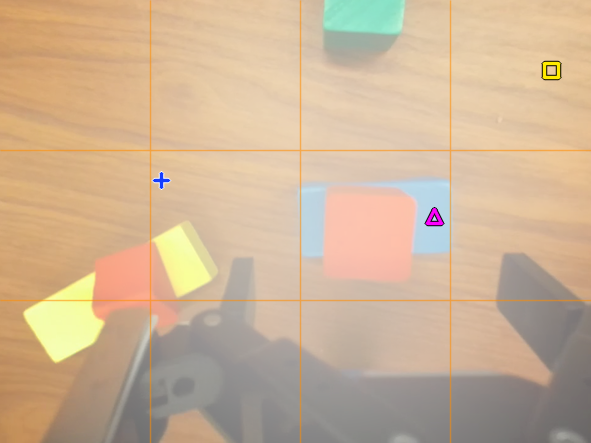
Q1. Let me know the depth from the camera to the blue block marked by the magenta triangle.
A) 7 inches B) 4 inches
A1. A) 7 inches

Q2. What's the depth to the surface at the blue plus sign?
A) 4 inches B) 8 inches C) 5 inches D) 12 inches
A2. B) 8 inches

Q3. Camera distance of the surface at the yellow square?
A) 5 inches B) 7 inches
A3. B) 7 inches

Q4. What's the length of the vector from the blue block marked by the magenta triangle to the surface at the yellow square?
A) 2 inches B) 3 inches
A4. B) 3 inches

